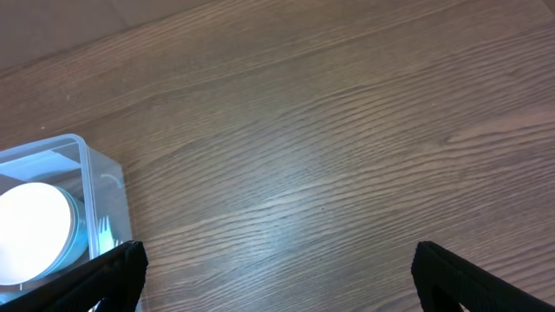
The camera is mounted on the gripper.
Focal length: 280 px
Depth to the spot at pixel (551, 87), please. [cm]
About 40.6 centimeters

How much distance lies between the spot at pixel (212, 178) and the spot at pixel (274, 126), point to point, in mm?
About 119 millimeters

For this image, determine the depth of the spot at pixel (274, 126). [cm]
About 42.6 centimeters

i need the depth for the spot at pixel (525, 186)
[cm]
About 36.8 centimeters

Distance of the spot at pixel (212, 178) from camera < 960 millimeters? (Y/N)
Y

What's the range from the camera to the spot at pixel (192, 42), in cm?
About 48.8 centimeters

